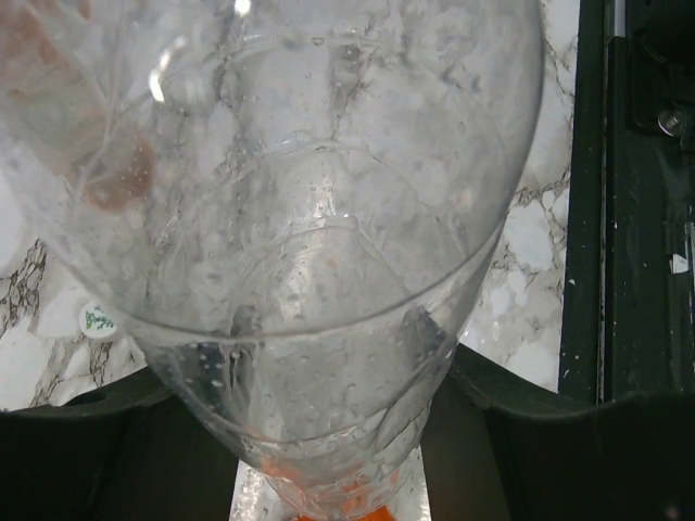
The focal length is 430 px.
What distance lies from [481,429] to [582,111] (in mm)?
404

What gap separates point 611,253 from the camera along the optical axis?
0.334m

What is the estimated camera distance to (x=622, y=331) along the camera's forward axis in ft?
1.023

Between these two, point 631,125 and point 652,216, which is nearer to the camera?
point 652,216

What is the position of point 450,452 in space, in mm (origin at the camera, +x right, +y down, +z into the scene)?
(21, 39, 88)

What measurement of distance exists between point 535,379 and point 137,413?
0.936ft

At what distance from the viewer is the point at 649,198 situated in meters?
0.350

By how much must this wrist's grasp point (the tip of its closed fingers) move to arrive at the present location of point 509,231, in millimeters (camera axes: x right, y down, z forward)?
(131, -45, 181)

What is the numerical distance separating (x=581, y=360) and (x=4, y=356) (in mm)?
396

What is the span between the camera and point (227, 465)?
112mm

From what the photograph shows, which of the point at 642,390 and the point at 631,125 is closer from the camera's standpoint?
the point at 642,390

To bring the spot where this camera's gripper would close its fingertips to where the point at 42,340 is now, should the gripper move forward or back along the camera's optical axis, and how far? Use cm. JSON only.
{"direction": "forward", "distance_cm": 13.3}

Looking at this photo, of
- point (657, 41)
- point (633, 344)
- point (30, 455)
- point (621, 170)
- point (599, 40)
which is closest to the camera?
point (30, 455)

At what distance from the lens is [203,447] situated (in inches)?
3.69

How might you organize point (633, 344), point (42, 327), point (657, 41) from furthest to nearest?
point (657, 41) → point (633, 344) → point (42, 327)

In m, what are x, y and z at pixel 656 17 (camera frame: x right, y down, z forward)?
(0.276, -0.224, 0.380)

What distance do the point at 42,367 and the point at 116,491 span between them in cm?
27.4

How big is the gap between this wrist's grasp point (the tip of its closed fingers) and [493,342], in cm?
18.9

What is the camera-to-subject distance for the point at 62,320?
0.287 metres

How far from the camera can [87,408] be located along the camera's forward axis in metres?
0.067

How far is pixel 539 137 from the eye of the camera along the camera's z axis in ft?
1.185

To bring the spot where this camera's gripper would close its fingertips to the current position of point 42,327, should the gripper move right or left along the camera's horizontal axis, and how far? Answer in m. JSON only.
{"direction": "left", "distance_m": 0.202}

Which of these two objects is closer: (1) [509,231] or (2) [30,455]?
(2) [30,455]

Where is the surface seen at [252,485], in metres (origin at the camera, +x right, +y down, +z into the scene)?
(-0.061, 0.136, 0.261)

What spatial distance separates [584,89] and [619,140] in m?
0.061

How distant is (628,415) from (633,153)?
0.411 meters

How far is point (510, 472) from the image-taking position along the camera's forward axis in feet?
0.186
